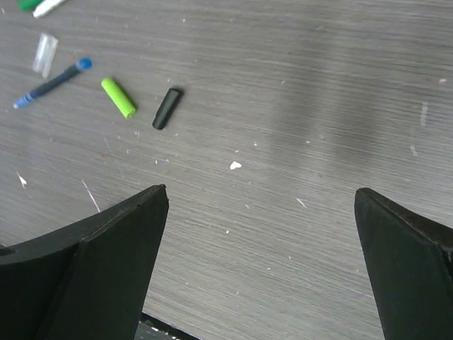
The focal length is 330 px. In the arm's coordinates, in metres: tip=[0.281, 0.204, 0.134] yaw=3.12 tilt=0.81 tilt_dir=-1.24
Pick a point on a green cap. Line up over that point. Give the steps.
Green cap: at (28, 2)
Where the gripper would land: (314, 158)
Offset right in the picture ≈ -0.282 m
Offset up in the picture ≈ 0.145 m
Picture right, in the arm's axes = (cos(yaw), sin(yaw)) = (cos(3.12), sin(3.12)) = (-1.000, 0.022)
Picture up, in the arm's axes = (-sin(yaw), cos(yaw)) = (-0.022, -1.000)
Move = offset right * picture right + offset up * picture up = -0.282 * (-1.000, 0.022) + 0.145 * (-0.022, -1.000) = (0.279, -0.151) m
Target = tip + move = (0.281, 0.204) + (0.279, -0.151) = (0.560, 0.053) m
Distance to move = sqrt(0.279^2 + (-0.151)^2) = 0.317 m
Already lined up (within 0.02 m)? 0.317 >= 0.02, so no
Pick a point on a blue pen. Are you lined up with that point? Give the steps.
Blue pen: at (85, 64)
Where the gripper would land: (314, 158)
Offset right in the picture ≈ -0.224 m
Offset up in the picture ≈ 0.084 m
Picture right, in the arm's axes = (cos(yaw), sin(yaw)) = (cos(3.12), sin(3.12)) = (-1.000, 0.022)
Picture up, in the arm's axes = (-sin(yaw), cos(yaw)) = (-0.022, -1.000)
Move = offset right * picture right + offset up * picture up = -0.224 * (-1.000, 0.022) + 0.084 * (-0.022, -1.000) = (0.222, -0.089) m
Target = tip + move = (0.281, 0.204) + (0.222, -0.089) = (0.503, 0.115) m
Distance to move = sqrt(0.222^2 + (-0.089)^2) = 0.239 m
Lined up (within 0.02 m)? 0.239 >= 0.02, so no
